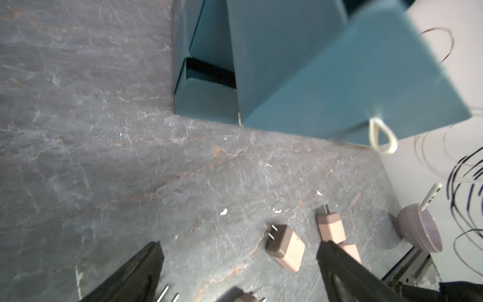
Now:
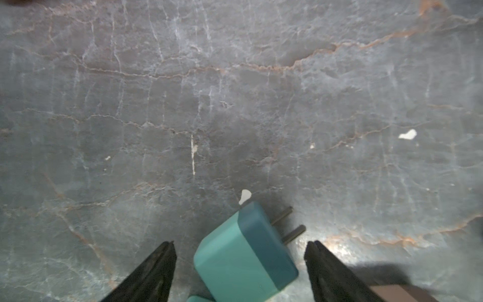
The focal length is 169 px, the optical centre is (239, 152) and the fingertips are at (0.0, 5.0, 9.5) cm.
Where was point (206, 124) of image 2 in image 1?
[91, 251]
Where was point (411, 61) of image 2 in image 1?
[217, 176]
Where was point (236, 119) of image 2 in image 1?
[118, 238]
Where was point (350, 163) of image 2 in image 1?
[199, 239]
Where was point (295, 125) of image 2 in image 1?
[163, 227]
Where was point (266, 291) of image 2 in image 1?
out of view
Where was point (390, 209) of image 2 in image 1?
[225, 255]
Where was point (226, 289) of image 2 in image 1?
out of view
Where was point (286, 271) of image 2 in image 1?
out of view
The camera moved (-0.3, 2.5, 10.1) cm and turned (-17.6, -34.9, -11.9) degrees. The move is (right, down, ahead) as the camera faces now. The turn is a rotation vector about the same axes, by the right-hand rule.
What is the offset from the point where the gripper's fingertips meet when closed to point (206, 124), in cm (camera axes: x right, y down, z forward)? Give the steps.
Same point in image 1: (91, 251)
Lens distortion: small, but non-square pixels can throw off triangulation
Depth by eye ≈ 11.6 cm
Right of the camera = (x − centre x) × depth / focal length = (206 − 239) × 11.6 / 169 = -2.3 cm
Down from the camera = (y − centre y) × depth / focal length = (124 − 152) × 11.6 / 169 = -1.9 cm
From the fingertips = (right, down, depth) − fingertips = (-2.3, -1.9, 11.6) − (0.0, 5.0, 9.5) = (-2.3, -6.9, 2.1) cm
Between the fingers? no
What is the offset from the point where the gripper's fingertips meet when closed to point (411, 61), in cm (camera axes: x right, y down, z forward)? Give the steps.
Same point in image 1: (217, 176)
Lens distortion: small
With the camera's turn undone = (217, 176) rotated by (17.6, 34.9, 11.9) degrees = (328, 128)
Shift in x = 328 − 411 = -83 px
Pixels from centre = 328 − 239 = 89 px
Depth = (focal length × move right − pixels from centre × move ahead) / shift = (169 × (-0.3) − 89 × 10.1) / (-83) = (-50.7 − 898.9) / (-83) = -949.6 / (-83) = 11.4 cm
Right of the camera ≈ 11.6 cm
Down from the camera ≈ -5.8 cm
From the fingertips = (right, down, depth) − fingertips = (11.6, -5.8, 11.4) − (0.0, 5.0, 9.5) = (11.6, -10.8, 1.9) cm
Between the fingers? no
